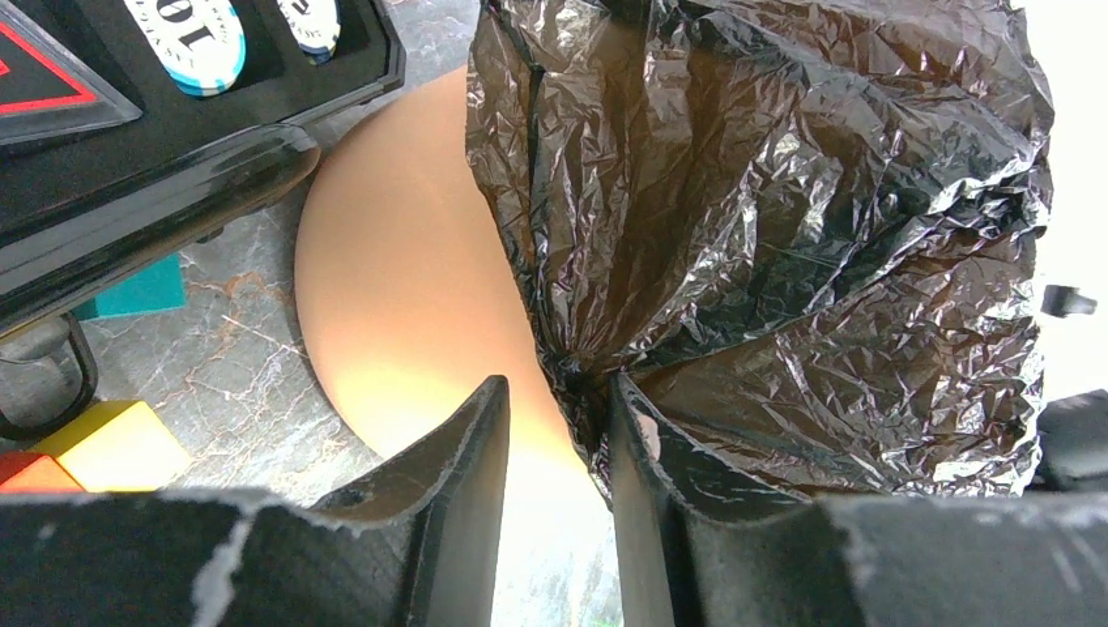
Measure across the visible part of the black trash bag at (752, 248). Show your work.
Real span ~ 13.0 cm
Endpoints: (506, 248), (1034, 248)
Span in the image = 1034 - 506 = 528 px
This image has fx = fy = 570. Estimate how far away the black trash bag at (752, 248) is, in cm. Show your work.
Distance = focal length * real span / span in the image = 570 * 13.0 / 528 = 14.0 cm
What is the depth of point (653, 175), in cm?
13.4
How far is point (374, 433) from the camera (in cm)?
25.0
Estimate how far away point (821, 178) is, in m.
0.13
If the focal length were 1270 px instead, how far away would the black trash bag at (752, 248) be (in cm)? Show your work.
Distance = focal length * real span / span in the image = 1270 * 13.0 / 528 = 31.3 cm
